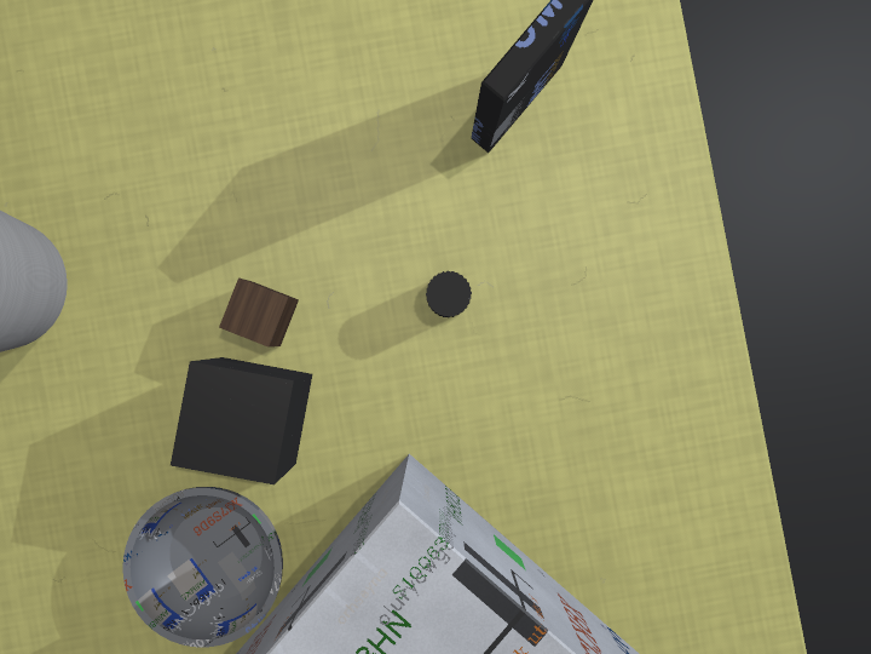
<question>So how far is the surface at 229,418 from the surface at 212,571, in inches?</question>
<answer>4 in</answer>
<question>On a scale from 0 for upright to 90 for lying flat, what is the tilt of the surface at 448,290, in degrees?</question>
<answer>90 deg</answer>
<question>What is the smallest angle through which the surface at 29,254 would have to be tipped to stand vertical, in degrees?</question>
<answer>8 deg</answer>
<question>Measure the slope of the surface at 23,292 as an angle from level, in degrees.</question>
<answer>82 deg</answer>
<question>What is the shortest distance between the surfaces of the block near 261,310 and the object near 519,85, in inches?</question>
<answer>4 in</answer>
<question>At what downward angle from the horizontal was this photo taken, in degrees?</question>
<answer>90 deg</answer>
